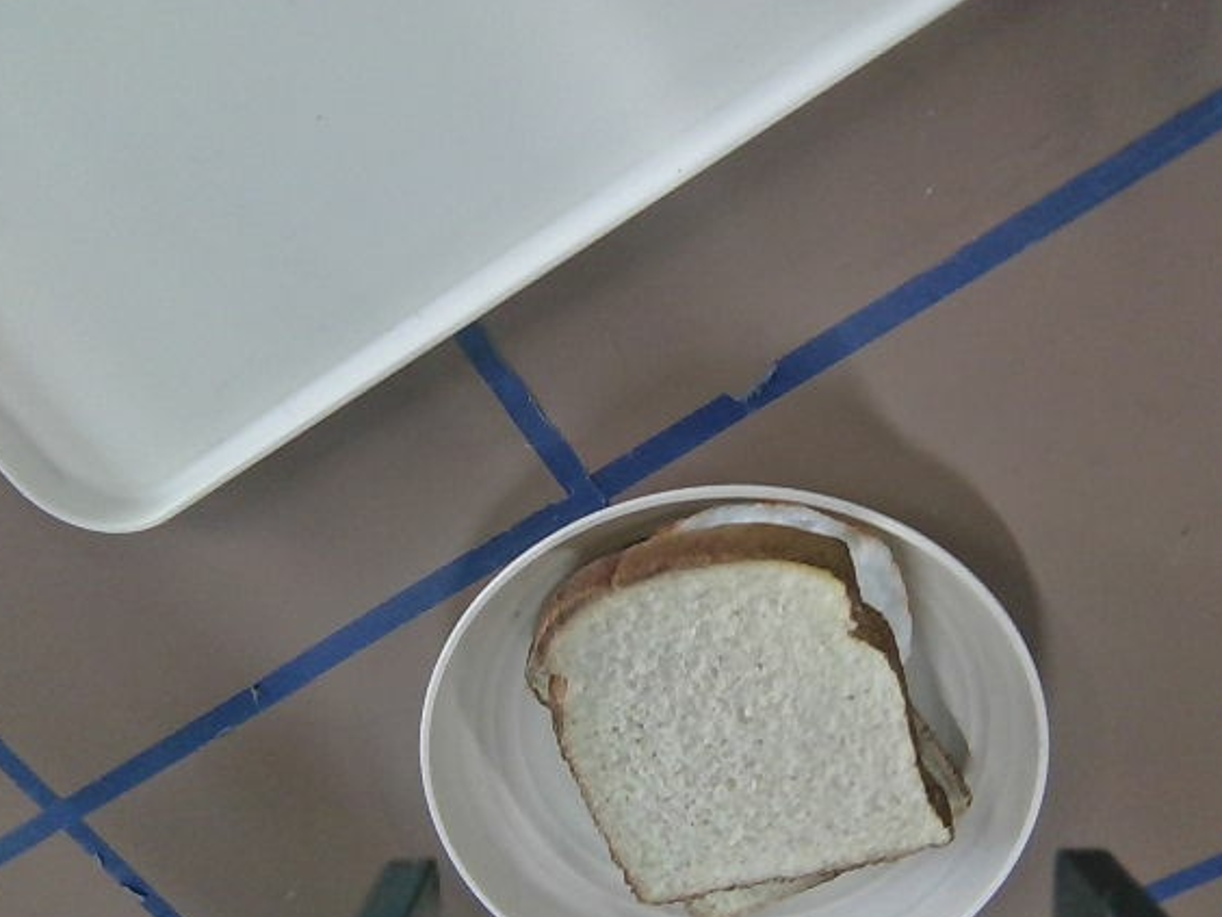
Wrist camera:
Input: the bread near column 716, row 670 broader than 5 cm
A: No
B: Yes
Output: B
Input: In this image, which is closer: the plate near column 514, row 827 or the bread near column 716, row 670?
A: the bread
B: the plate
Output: A
